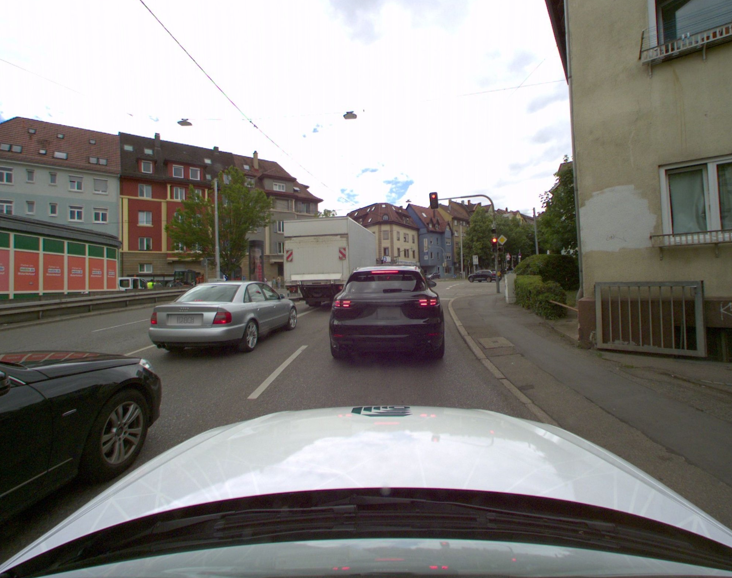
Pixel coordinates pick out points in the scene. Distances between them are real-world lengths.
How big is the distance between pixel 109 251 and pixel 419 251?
64672mm

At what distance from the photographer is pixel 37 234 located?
1458cm

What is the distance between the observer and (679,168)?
5521 millimetres

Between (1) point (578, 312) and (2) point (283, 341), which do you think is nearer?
(1) point (578, 312)

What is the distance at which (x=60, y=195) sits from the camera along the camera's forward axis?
4010 cm

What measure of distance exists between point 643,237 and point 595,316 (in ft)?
4.82

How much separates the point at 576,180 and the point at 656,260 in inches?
71.4

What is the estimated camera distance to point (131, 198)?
144ft

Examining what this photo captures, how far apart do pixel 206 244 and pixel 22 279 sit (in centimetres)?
1498

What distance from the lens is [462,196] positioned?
21.1 metres

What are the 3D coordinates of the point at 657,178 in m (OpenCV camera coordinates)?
(4.71, -1.77, 5.56)

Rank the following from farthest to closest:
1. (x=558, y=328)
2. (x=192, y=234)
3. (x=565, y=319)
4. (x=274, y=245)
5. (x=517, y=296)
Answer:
(x=274, y=245) > (x=192, y=234) > (x=517, y=296) > (x=565, y=319) > (x=558, y=328)

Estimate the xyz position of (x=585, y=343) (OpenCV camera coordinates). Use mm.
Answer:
(3806, 930, 6143)

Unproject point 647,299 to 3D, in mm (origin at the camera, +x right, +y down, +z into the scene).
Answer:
(4470, 168, 5569)

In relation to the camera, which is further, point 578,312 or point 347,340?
point 578,312

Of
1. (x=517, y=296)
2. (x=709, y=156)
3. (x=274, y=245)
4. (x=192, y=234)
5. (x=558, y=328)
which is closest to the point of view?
(x=709, y=156)

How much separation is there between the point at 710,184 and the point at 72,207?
56.5 meters

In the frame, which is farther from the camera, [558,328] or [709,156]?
[558,328]

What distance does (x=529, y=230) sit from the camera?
72.5 meters

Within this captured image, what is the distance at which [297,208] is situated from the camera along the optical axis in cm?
5660

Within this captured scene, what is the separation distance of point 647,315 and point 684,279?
747mm

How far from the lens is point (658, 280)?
5.46 metres

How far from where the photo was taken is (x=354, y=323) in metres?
5.72
